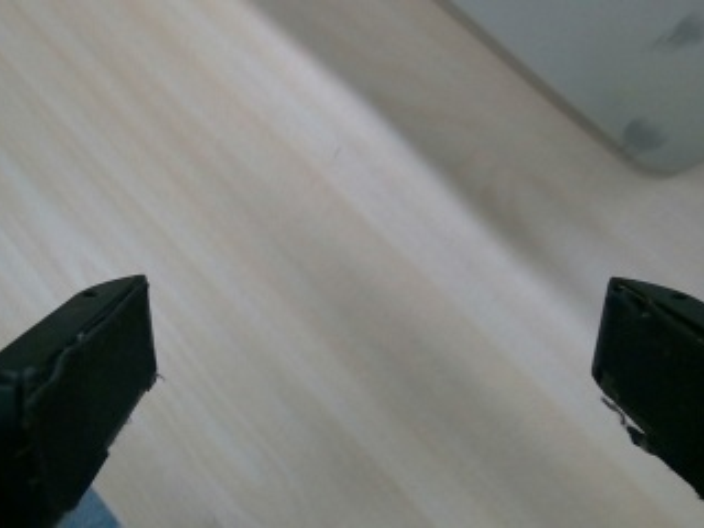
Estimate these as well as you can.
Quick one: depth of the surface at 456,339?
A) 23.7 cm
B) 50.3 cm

A

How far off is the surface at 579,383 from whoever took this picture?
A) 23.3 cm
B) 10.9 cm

A

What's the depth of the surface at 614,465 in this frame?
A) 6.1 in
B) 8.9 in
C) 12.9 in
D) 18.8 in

B

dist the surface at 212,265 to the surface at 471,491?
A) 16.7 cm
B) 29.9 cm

A

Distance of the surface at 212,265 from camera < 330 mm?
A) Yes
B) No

A

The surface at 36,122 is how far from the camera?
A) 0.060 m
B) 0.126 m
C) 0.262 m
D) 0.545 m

C

